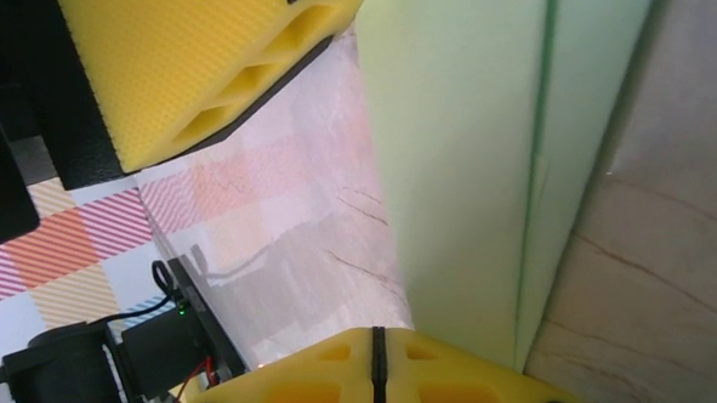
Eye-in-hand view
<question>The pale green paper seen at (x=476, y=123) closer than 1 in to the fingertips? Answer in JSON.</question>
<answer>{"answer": false}</answer>
